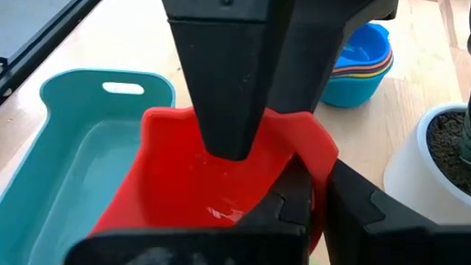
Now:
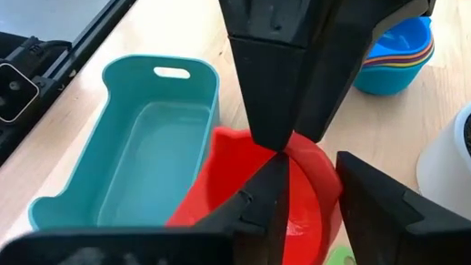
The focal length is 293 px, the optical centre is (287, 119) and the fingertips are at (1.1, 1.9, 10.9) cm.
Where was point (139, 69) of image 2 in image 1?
[85, 85]
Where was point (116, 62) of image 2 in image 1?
[58, 77]
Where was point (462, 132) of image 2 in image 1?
[425, 138]
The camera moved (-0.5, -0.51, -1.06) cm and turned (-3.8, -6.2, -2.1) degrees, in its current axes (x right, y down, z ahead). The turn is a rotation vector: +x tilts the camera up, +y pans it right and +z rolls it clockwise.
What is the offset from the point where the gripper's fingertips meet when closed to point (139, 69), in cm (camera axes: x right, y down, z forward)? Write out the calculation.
Same point in image 1: (85, 85)
Lens distortion: small, but the shift is too small to rely on once the turn is undone
Depth by eye ~ 26.6 cm
Right of the camera = (x - centre x) * depth / focal length = (139 - 287) * 26.6 / 293 = -13.4 cm
Down from the camera = (y - centre y) * depth / focal length = (69 - 119) * 26.6 / 293 = -4.5 cm
Offset = (right, down, depth) - fingertips = (-13.4, -4.5, 26.6) - (1.1, 1.9, 10.9) = (-14.5, -6.4, 15.7) cm
Would the fingertips close on that exact spot? no
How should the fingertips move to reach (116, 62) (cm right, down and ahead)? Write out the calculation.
Same point in image 1: (58, 77)
Lens distortion: small, but the shift is too small to rely on once the turn is undone
Depth by eye ~ 25.1 cm
Right of the camera = (x - centre x) * depth / focal length = (116 - 287) * 25.1 / 293 = -14.6 cm
Down from the camera = (y - centre y) * depth / focal length = (62 - 119) * 25.1 / 293 = -4.9 cm
Offset = (right, down, depth) - fingertips = (-14.6, -4.9, 25.1) - (1.1, 1.9, 10.9) = (-15.7, -6.8, 14.2) cm
Would the fingertips close on that exact spot? no
